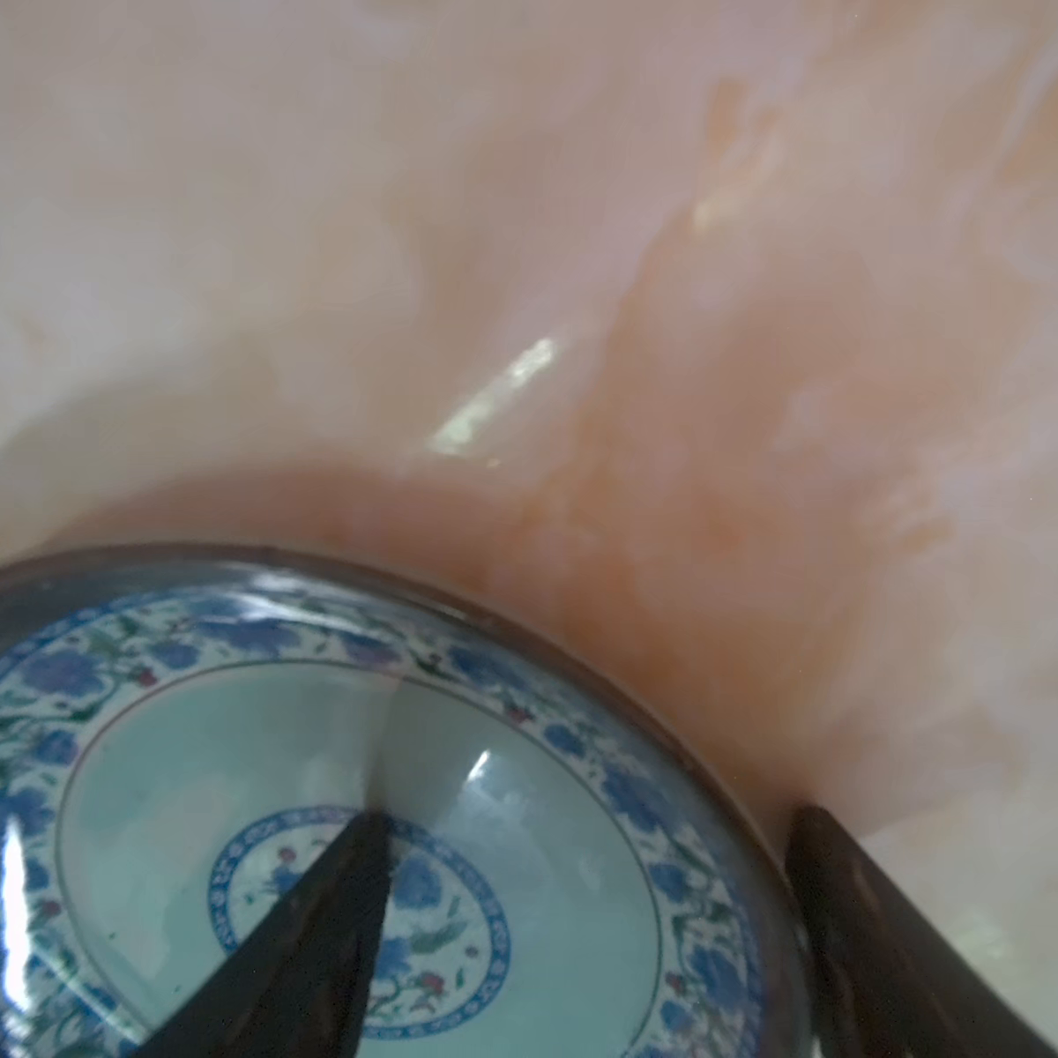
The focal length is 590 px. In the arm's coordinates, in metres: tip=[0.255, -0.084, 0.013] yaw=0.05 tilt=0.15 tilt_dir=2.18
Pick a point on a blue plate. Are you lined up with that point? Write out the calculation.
Blue plate: at (125, 805)
Where the gripper would land: (581, 843)
Offset right in the picture ~ -0.072 m
Offset up in the picture ~ 0.007 m
Picture right, in the arm's axes = (cos(yaw), sin(yaw)) = (cos(0.05), sin(0.05)) = (0.999, 0.050)
Picture up, in the arm's axes = (-sin(yaw), cos(yaw)) = (-0.050, 0.999)
Move = offset right * picture right + offset up * picture up = -0.072 * (0.999, 0.050) + 0.007 * (-0.050, 0.999) = (-0.072, 0.003) m
Target = tip + move = (0.255, -0.084) + (-0.072, 0.003) = (0.183, -0.081) m
Distance to move = sqrt((-0.072)**2 + 0.003**2) = 0.072 m
Lined up (within 0.02 m)? 0.072 >= 0.02, so no
